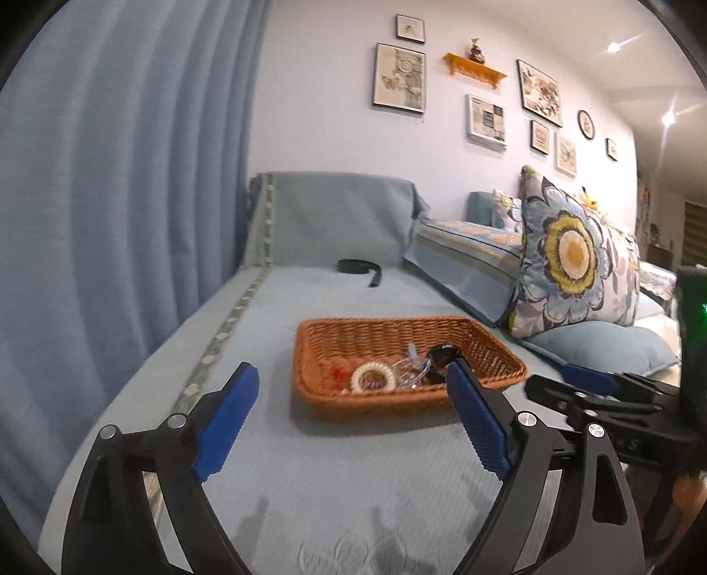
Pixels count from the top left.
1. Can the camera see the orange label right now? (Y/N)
N
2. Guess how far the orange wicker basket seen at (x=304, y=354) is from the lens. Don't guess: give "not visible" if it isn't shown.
13in
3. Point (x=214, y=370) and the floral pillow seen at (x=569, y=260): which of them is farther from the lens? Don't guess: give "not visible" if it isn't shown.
The floral pillow seen at (x=569, y=260)
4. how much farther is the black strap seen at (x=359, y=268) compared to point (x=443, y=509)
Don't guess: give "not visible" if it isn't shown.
38in
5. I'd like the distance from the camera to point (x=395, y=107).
49in
